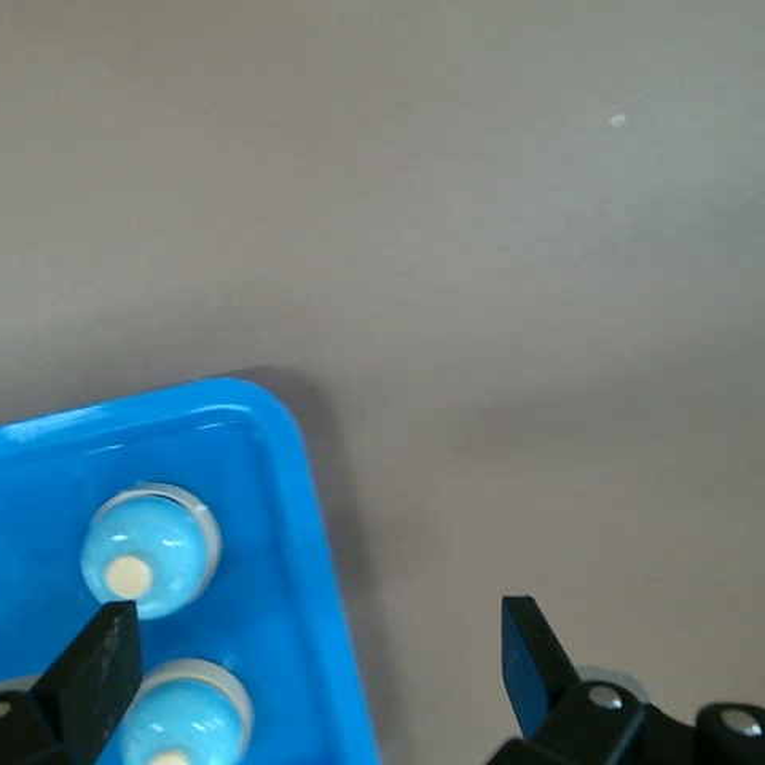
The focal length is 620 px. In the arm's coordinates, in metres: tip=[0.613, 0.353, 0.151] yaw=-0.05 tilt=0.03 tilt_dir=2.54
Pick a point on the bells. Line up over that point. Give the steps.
Bells: pixel (145, 550)
Spot straight below the gripper: (344, 471)
Error right in the picture ≈ -0.090 m
Error up in the picture ≈ -0.027 m
Picture right, in the arm's axes = (cos(yaw), sin(yaw)) = (cos(-0.05), sin(-0.05)) = (0.999, -0.050)
Picture up, in the arm's axes = (-sin(yaw), cos(yaw)) = (0.050, 0.999)
Move = error right * picture right + error up * picture up = -0.090 * (0.999, -0.050) + (-0.027) * (0.050, 0.999) = (-0.091, -0.022) m
Goal = tip + move = (0.613, 0.353) + (-0.091, -0.022) = (0.522, 0.331) m
Distance to move = sqrt((-0.091)^2 + (-0.022)^2) = 0.094 m
Lined up already (within 0.02 m)? 0.094 >= 0.02, so no
